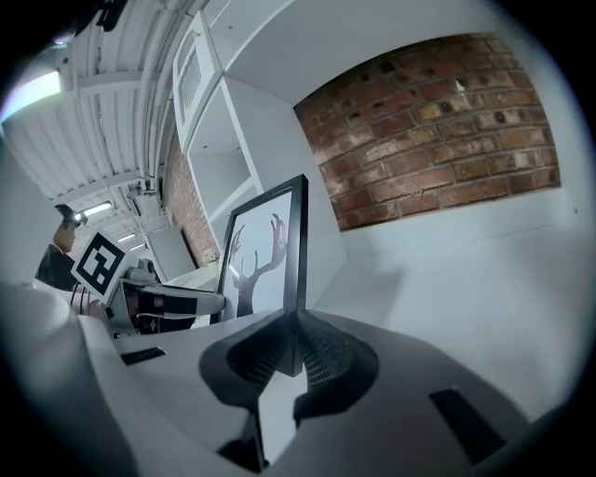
* **distance camera to the spot at pixel (167,255):** 64 in
* **camera range to the spot at pixel (291,202):** 6 in
* **spatial distance the spot at pixel (167,255) to the spot at pixel (283,190):** 94 in
